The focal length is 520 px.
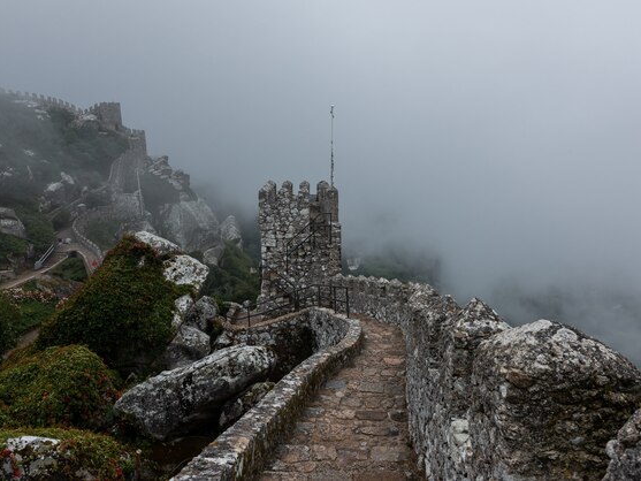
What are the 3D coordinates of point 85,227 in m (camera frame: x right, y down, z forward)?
(-21.39, -1.20, 47.10)

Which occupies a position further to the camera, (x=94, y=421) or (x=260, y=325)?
(x=260, y=325)

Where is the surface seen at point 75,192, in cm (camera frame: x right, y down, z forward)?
(-2549, -496, 5375)

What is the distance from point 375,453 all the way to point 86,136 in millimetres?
68248

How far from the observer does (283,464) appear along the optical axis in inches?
218

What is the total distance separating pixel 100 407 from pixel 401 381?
562 cm

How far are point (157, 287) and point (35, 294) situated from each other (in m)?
16.4

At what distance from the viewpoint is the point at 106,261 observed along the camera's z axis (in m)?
15.1

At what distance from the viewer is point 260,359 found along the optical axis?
9.69m

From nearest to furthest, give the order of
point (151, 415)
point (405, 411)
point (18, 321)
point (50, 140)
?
1. point (405, 411)
2. point (151, 415)
3. point (18, 321)
4. point (50, 140)

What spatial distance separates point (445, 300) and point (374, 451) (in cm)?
213

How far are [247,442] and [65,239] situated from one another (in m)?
43.1

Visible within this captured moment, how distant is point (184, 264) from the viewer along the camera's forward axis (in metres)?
16.2

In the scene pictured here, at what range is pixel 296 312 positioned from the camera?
53.9 feet

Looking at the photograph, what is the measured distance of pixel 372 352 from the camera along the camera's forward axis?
10493 millimetres

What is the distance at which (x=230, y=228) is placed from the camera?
61051mm

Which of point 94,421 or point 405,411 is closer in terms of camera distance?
point 405,411

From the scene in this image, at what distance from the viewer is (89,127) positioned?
66843 mm

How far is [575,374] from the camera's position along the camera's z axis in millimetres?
2208

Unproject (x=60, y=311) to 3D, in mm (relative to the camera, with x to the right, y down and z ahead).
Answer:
(-6945, 1892, 13804)

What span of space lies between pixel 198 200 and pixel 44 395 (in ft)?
180

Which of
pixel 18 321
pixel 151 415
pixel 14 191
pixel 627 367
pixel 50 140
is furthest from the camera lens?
pixel 50 140

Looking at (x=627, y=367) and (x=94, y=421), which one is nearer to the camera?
(x=627, y=367)
